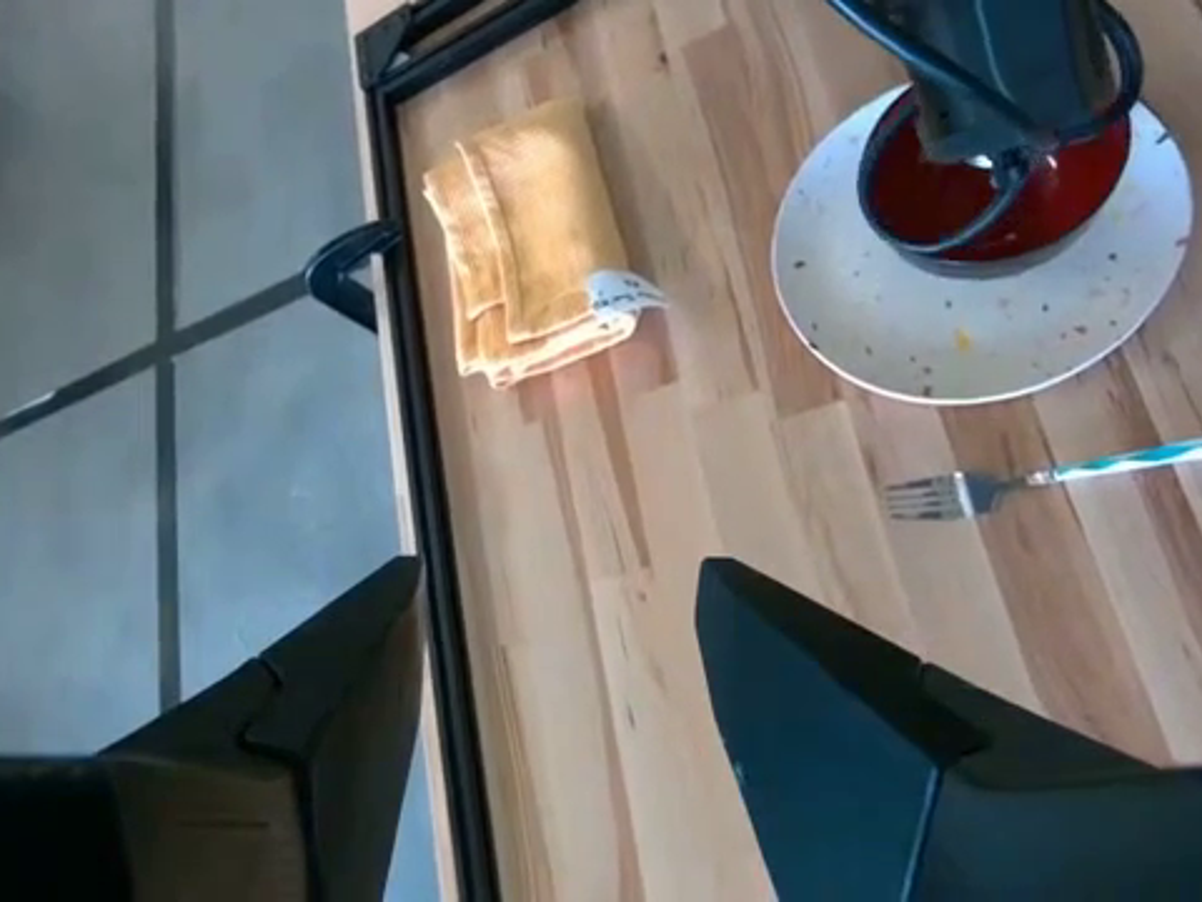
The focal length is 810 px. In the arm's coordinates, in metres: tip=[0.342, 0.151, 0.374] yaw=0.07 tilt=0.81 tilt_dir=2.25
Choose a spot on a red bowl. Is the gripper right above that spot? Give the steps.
Red bowl: pixel (1053, 201)
Going straight down, the gripper lands at: (906, 672)
Error right in the picture ≈ 0.100 m
Error up in the picture ≈ 0.218 m
Picture right, in the arm's axes = (cos(yaw), sin(yaw)) = (cos(0.07), sin(0.07)) = (0.998, 0.070)
Picture up, in the arm's axes = (-sin(yaw), cos(yaw)) = (-0.070, 0.998)
Move = error right × picture right + error up × picture up = 0.100 × (0.998, 0.070) + 0.218 × (-0.070, 0.998) = (0.085, 0.225) m
New position = tip + move = (0.342, 0.151) + (0.085, 0.225) = (0.427, 0.376) m
Length of the move = √(0.085² + 0.225²) = 0.241 m
Lined up (within 0.02 m)? 0.241 ≥ 0.02, so no
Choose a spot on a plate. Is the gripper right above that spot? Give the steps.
Plate: pixel (980, 299)
Going straight down, the gripper lands at: (906, 672)
Error right in the picture ≈ 0.064 m
Error up in the picture ≈ 0.199 m
Picture right, in the arm's axes = (cos(yaw), sin(yaw)) = (cos(0.07), sin(0.07)) = (0.998, 0.070)
Picture up, in the arm's axes = (-sin(yaw), cos(yaw)) = (-0.070, 0.998)
Move = error right × picture right + error up × picture up = 0.064 × (0.998, 0.070) + 0.199 × (-0.070, 0.998) = (0.050, 0.203) m
New position = tip + move = (0.342, 0.151) + (0.050, 0.203) = (0.392, 0.354) m
Length of the move = √(0.050² + 0.203²) = 0.209 m
Lined up (within 0.02 m)? 0.209 ≥ 0.02, so no
